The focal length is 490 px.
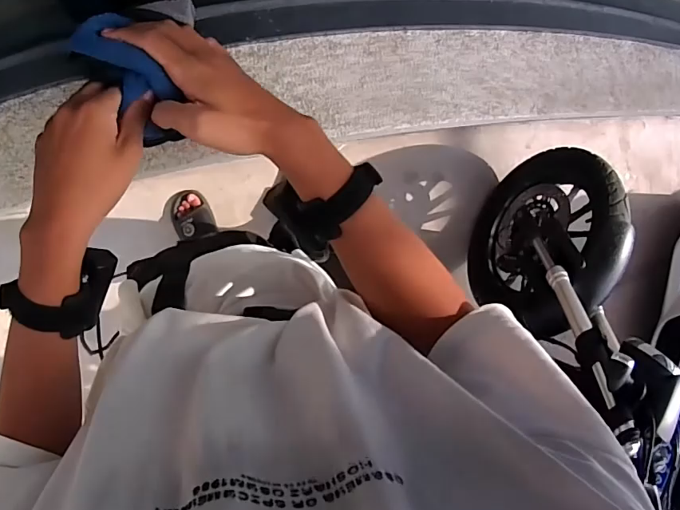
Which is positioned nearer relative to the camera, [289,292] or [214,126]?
[214,126]

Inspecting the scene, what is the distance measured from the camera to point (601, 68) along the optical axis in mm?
578

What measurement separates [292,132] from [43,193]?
19.6 centimetres

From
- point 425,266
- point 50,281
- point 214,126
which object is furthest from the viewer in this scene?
point 425,266

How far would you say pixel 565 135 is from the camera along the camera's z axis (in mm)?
1558

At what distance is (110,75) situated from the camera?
0.337 metres

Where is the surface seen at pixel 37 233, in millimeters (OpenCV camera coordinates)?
(-215, -18, 305)

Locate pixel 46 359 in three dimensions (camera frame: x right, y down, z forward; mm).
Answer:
(-228, 82, 329)

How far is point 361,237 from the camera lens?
0.386 m

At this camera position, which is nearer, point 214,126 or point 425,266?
point 214,126

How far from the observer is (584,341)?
959mm

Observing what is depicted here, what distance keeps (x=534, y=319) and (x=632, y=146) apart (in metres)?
1.074

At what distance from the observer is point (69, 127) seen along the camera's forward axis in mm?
301

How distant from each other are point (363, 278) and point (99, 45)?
28.7cm

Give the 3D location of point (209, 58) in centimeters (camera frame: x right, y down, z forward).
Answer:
(-9.5, -15.5, 35.3)

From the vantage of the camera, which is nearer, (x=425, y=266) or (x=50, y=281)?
(x=50, y=281)

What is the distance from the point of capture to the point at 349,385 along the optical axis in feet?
1.029

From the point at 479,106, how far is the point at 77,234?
44.2 centimetres

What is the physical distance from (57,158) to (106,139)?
0.126ft

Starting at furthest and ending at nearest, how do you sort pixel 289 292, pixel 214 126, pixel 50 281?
pixel 289 292
pixel 214 126
pixel 50 281

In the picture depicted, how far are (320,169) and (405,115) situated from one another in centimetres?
18.1

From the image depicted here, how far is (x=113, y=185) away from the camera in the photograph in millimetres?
327

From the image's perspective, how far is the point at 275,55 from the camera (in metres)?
0.460
